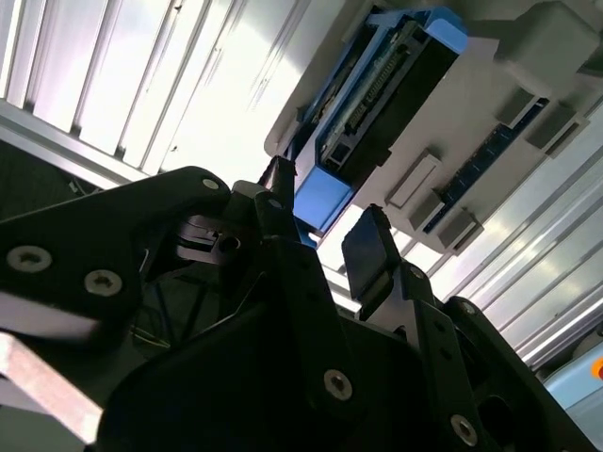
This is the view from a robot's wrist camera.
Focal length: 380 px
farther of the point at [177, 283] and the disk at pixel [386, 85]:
point at [177, 283]
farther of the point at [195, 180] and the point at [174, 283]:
point at [174, 283]
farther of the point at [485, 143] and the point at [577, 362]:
point at [577, 362]
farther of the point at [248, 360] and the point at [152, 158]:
point at [152, 158]
